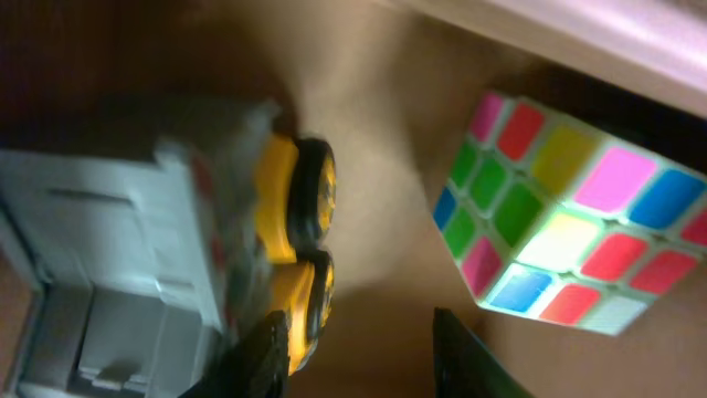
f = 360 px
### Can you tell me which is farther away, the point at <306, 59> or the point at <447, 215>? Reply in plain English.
Out of the point at <306, 59> and the point at <447, 215>, the one further from the camera is the point at <447, 215>.

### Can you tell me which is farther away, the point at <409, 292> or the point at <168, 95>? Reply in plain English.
Out of the point at <409, 292> and the point at <168, 95>, the one further from the camera is the point at <409, 292>.

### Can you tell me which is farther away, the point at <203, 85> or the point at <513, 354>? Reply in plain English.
Out of the point at <203, 85> and the point at <513, 354>, the one further from the camera is the point at <513, 354>.

